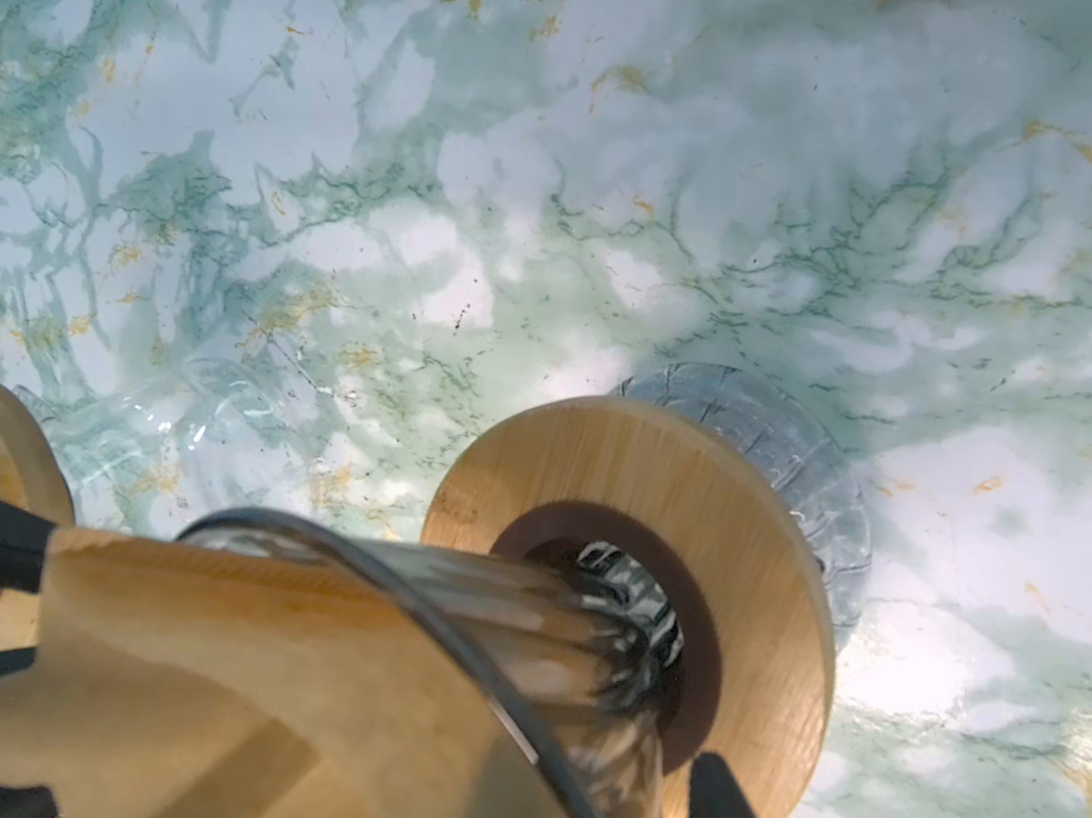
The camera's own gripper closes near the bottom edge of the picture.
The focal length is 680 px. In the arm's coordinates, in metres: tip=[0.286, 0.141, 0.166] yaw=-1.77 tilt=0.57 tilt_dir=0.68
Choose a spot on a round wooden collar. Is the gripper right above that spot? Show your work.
Round wooden collar: pixel (615, 454)
Where the gripper would land: (695, 640)
Offset right in the picture ≈ -0.017 m
Offset up in the picture ≈ 0.034 m
Picture right, in the arm's axes = (cos(yaw), sin(yaw)) = (cos(-1.77), sin(-1.77)) = (-0.198, -0.980)
Picture up, in the arm's axes = (-sin(yaw), cos(yaw)) = (0.980, -0.198)
Move = offset right × picture right + offset up × picture up = -0.017 × (-0.198, -0.980) + 0.034 × (0.980, -0.198) = (0.037, 0.010) m
Goal = tip + move = (0.286, 0.141) + (0.037, 0.010) = (0.323, 0.151) m
Length of the move = √(0.037² + 0.010²) = 0.038 m
Lined up (within 0.02 m)? 0.038 ≥ 0.02, so no
